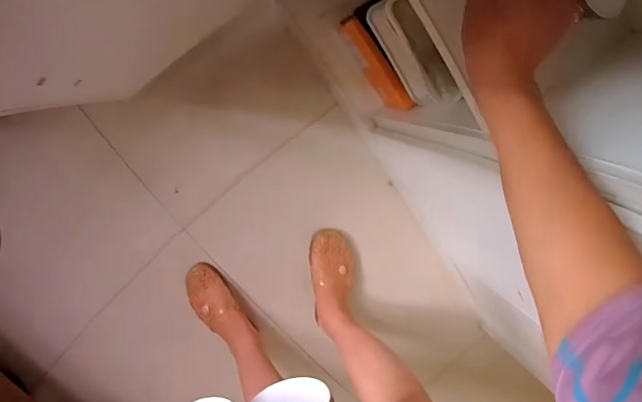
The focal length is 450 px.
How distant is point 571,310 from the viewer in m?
0.257

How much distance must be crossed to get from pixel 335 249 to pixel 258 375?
1.032 feet

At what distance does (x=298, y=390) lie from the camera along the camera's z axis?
404mm

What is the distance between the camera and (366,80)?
0.811 meters

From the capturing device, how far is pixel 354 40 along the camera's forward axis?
2.445 feet

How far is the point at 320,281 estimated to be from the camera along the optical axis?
37.81 inches

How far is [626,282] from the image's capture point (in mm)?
243

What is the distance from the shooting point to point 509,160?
324 mm

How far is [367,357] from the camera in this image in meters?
0.813

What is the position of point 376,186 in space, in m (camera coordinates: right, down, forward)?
(0.127, -0.033, 1.030)

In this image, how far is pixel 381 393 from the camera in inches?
29.22

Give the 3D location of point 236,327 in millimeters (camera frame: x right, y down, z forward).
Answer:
(-182, 258, 898)

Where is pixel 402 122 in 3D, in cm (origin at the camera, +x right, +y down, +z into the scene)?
(14.3, -14.5, 79.5)
